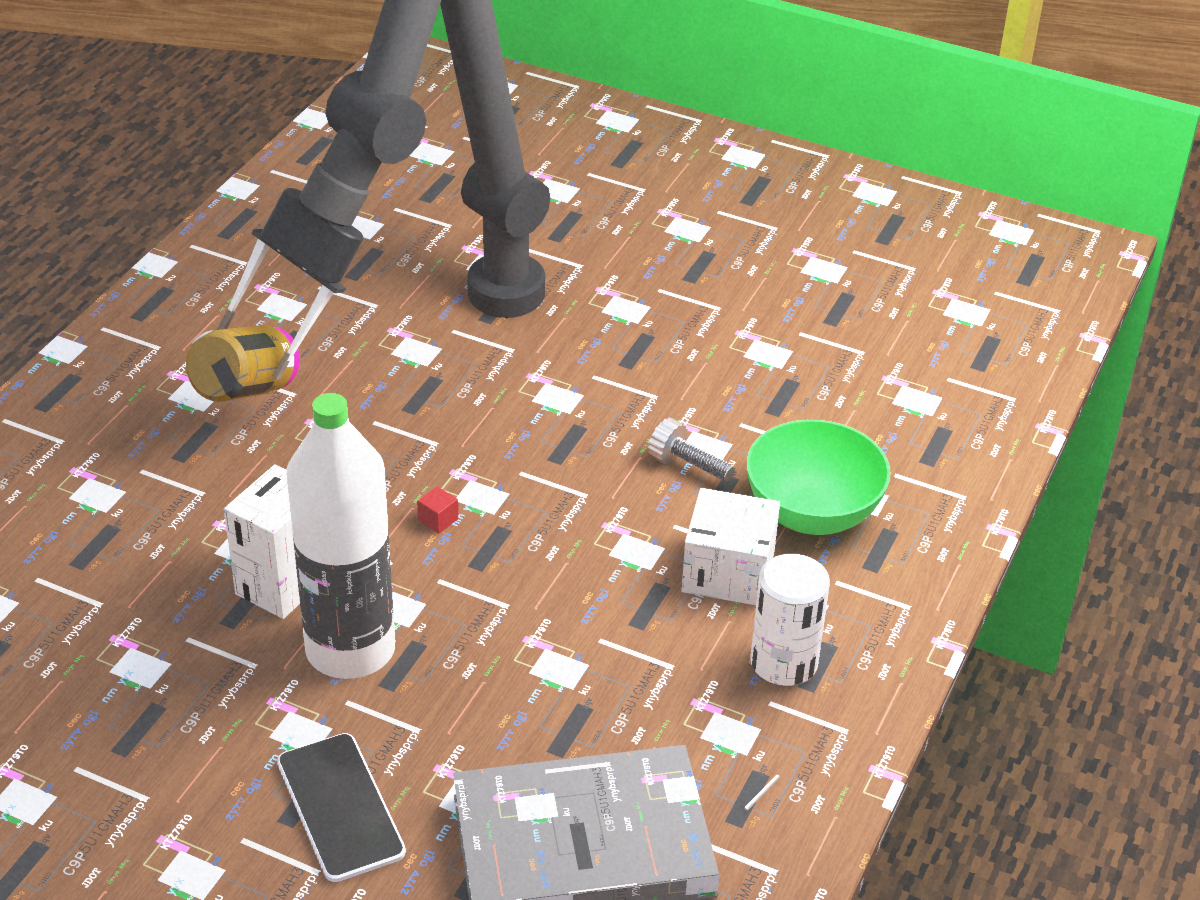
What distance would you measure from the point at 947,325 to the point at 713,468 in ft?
1.340

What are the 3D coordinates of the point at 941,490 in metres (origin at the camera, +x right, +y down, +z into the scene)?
(0.366, 0.043, 2.176)

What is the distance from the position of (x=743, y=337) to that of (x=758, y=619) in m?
0.523

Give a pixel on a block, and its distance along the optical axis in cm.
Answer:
[437, 509], 209.2 cm

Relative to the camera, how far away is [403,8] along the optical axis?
2010mm

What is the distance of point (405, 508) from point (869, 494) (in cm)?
48.8

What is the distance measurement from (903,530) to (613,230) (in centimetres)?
60.4

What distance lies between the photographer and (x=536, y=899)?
1.736m

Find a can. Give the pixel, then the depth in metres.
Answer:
(789, 619), 1.897 metres

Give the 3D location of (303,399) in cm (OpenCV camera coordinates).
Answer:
(-33.0, -5.6, 226.1)

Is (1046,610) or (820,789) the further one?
(1046,610)

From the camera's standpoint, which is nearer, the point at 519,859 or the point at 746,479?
the point at 519,859

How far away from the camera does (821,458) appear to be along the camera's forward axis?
2176mm

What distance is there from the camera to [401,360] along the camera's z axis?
2.316 m

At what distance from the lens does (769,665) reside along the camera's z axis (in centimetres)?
194.7

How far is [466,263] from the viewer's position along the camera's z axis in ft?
8.056

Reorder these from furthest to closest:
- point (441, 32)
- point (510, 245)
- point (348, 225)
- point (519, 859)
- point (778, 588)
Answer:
point (441, 32), point (510, 245), point (348, 225), point (778, 588), point (519, 859)

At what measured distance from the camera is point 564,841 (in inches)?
70.08

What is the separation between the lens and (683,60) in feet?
8.796
